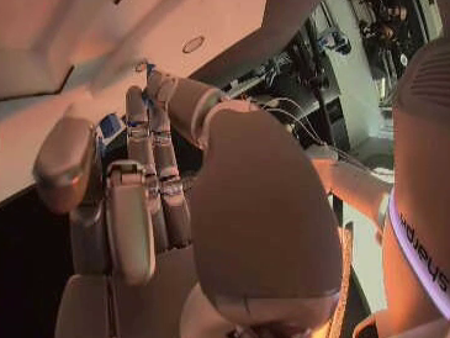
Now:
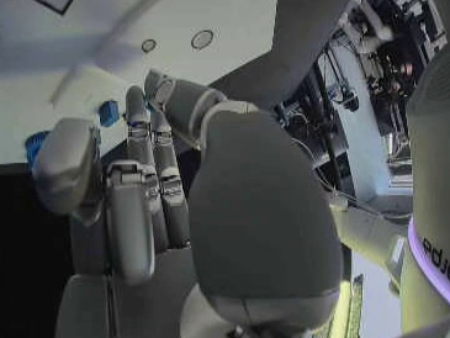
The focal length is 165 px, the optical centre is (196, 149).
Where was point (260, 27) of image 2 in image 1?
[250, 15]
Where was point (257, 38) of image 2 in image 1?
[247, 23]
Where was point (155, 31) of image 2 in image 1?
[148, 50]
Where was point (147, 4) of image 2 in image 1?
[138, 37]
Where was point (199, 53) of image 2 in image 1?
[190, 54]
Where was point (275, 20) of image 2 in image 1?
[265, 5]
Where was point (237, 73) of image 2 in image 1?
[227, 51]
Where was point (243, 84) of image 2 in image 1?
[235, 57]
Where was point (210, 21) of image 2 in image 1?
[200, 30]
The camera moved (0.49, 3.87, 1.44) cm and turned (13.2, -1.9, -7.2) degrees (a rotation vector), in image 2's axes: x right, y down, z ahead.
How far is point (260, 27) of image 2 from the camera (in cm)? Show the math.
Same point in image 1: (250, 15)
Lens distortion: too large to triangulate
Estimated depth ≈ 16.1 cm
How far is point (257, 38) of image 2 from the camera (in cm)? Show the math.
Same point in image 1: (247, 23)
Lens distortion: too large to triangulate
Estimated depth ≈ 17.8 cm
